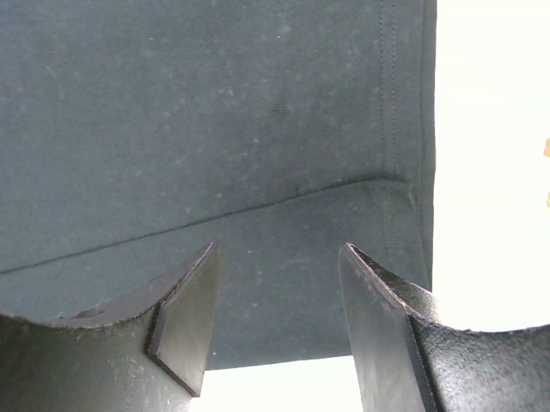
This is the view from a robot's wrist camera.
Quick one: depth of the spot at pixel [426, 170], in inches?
Close to 7.2 inches.
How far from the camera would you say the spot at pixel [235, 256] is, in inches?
Approximately 8.6 inches.
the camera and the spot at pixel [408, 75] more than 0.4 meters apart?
Nope.
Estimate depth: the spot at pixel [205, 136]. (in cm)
19.0 centimeters from the camera.
